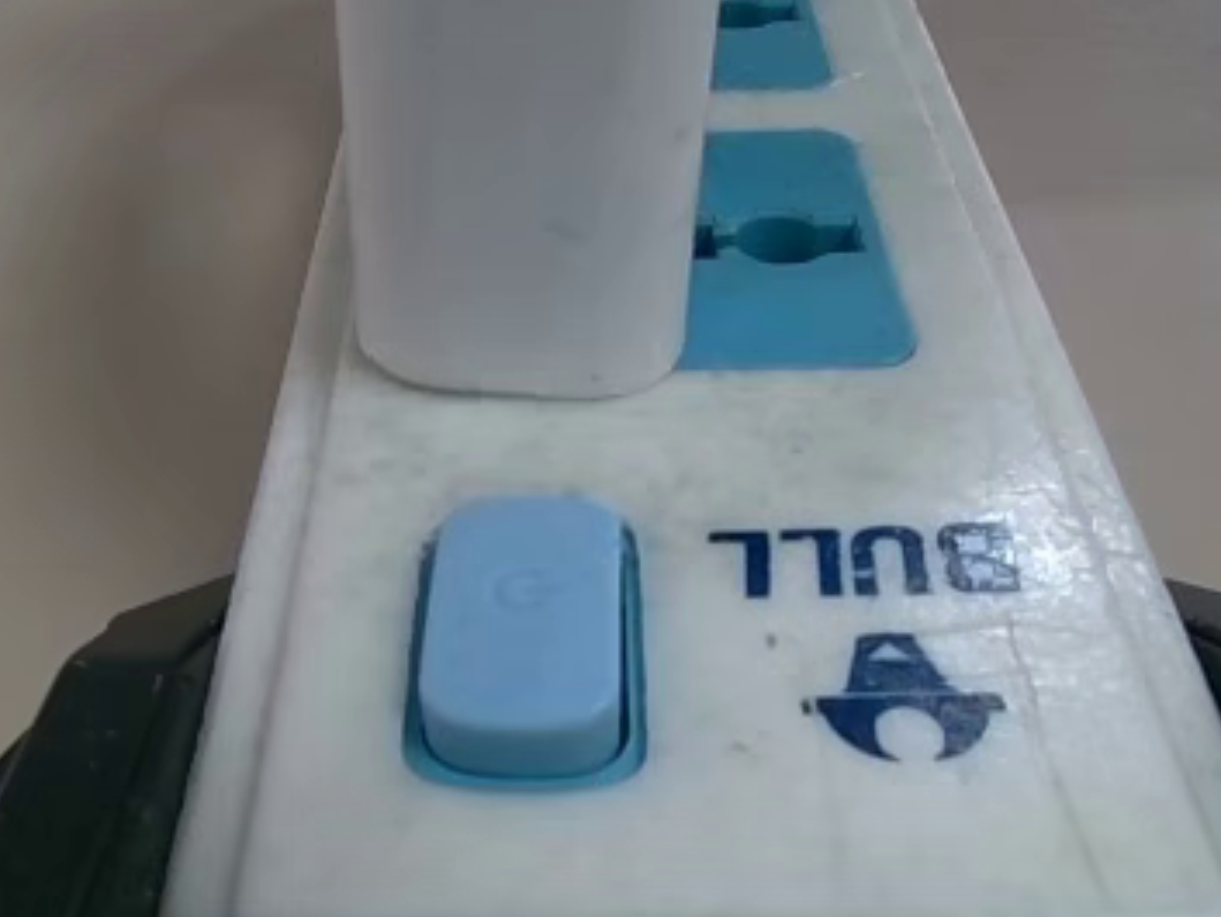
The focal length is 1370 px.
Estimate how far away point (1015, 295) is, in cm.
10.2
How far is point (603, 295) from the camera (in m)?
0.09
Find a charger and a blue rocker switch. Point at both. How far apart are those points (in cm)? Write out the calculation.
Charger: pixel (520, 29), depth ≈ 7.4 cm
Blue rocker switch: pixel (527, 634), depth ≈ 7.5 cm
Difference across the image ≈ 3.3 cm
Depth difference = 7.5 − 7.4 = 0.1 cm
Distance = √(difference across the image² + depth difference²) = √(3.3² + 0.1²) = 3.3 cm
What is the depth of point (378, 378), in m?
0.09
